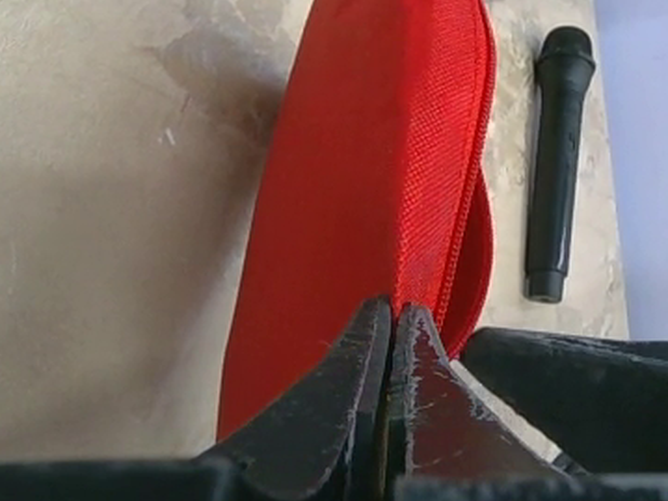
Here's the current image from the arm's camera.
Q: Depth to the point at <133, 276>, please.
[A] 6.5 in [B] 10.2 in [C] 2.6 in [D] 4.1 in
A: [B]
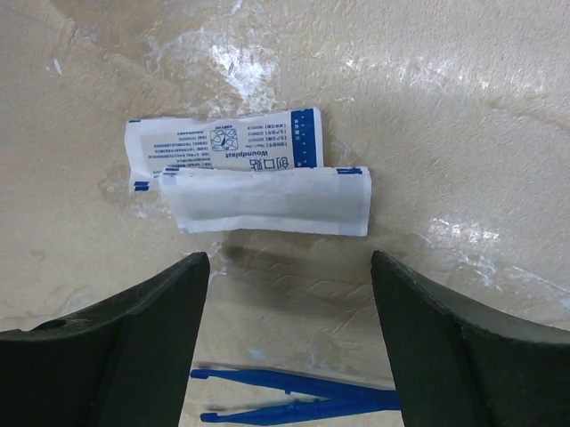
Q: Depth to the point at <253, 270>, please.
[A] 3.0 in [B] 6.4 in
A: [B]
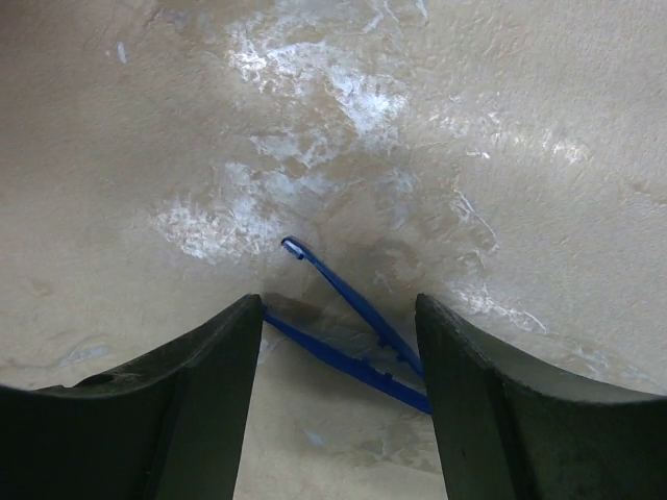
Q: Depth to the point at <522, 313>, please.
[A] 3.5 in [B] 5.9 in
A: [B]
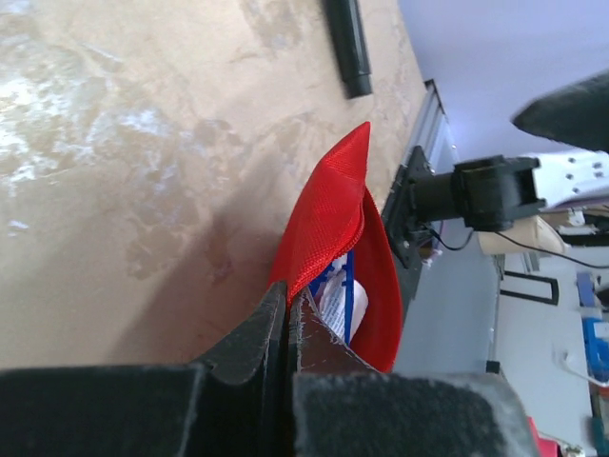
Q: Depth to the point at <277, 15>, please.
[A] 12.8 in [B] 8.7 in [C] 5.9 in
A: [A]
